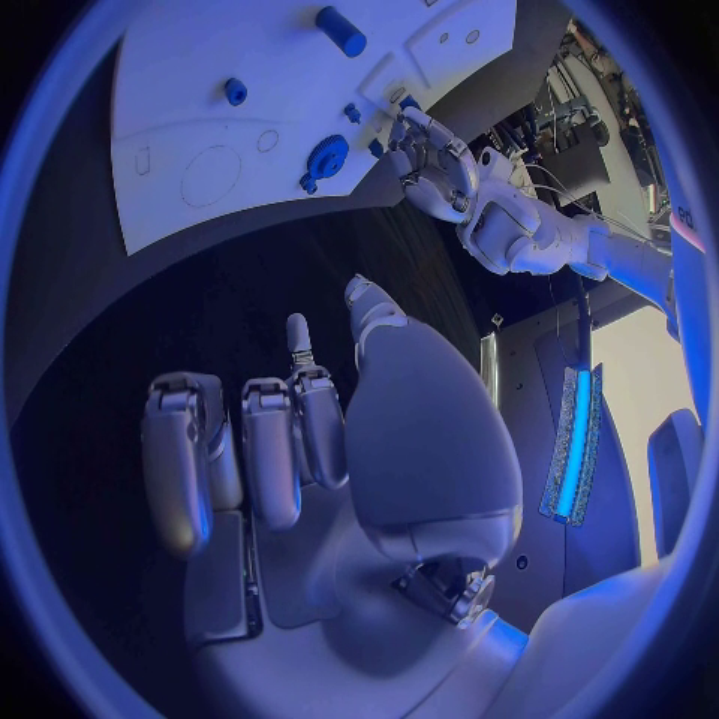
Q1. Identify the one closer to the camera: the point at (246, 208) or the point at (283, 141).
A1. It looks like the point at (283, 141) is nearer.

Q2. farther from camera: the point at (238, 150) or the point at (288, 138)?
A2. It's the point at (288, 138).

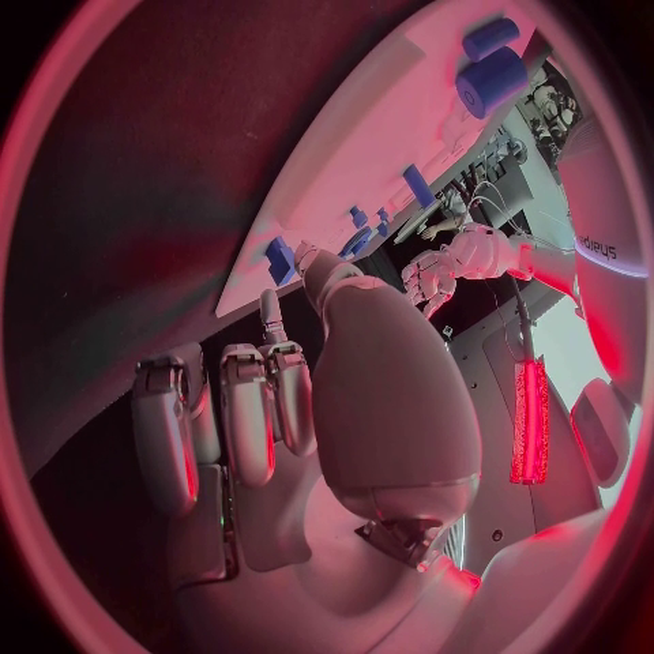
Q3. Identify the one closer to the camera: the point at (262, 250) or the point at (330, 202).
A3. It looks like the point at (330, 202) is nearer.

Q4. farther from camera: the point at (220, 239) or the point at (210, 304)?
A4. It's the point at (210, 304).

